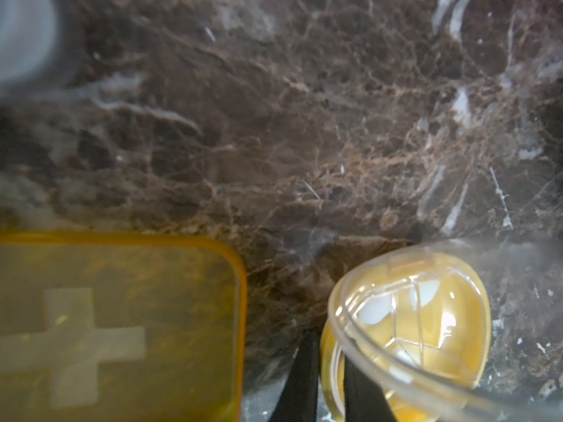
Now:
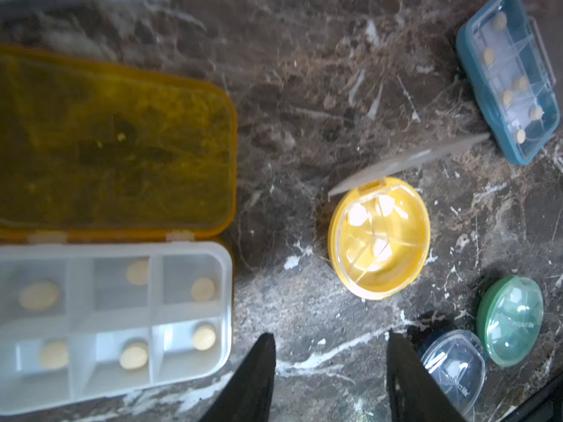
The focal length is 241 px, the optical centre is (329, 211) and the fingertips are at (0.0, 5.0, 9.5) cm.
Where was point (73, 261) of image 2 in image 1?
out of view
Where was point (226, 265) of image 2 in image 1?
out of view
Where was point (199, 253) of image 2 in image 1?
out of view
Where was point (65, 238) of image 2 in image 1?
out of view
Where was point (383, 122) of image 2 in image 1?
[462, 237]
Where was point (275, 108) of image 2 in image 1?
[307, 241]
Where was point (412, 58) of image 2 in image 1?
[514, 139]
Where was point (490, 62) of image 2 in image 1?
out of view
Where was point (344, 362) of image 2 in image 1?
out of view
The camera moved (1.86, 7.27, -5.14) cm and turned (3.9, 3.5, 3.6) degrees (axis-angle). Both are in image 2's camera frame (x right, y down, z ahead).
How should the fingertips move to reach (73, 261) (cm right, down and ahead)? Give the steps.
Same point in image 1: out of view, so can't triangulate
Estimated depth ≈ 10.3 cm
Right of the camera = (x − centre x) × depth ÷ focal length = (73 − 329) × 10.3 ÷ 241 = -10.9 cm
Down from the camera = (y − centre y) × depth ÷ focal length = (261 − 211) × 10.3 ÷ 241 = 2.1 cm
From the fingertips = (right, down, depth) − fingertips = (-10.9, 2.1, 10.3) − (0.0, 5.0, 9.5) = (-10.9, -2.9, 0.8) cm
Between the fingers? no
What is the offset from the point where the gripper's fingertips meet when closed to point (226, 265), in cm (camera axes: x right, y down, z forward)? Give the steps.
Same point in image 1: out of view, so can't triangulate
Estimated depth ≈ 12.3 cm
Right of the camera ≈ -5.3 cm
Down from the camera ≈ 2.6 cm
From the fingertips = (right, down, depth) − fingertips = (-5.3, 2.6, 12.3) − (0.0, 5.0, 9.5) = (-5.3, -2.4, 2.8) cm
Between the fingers? no
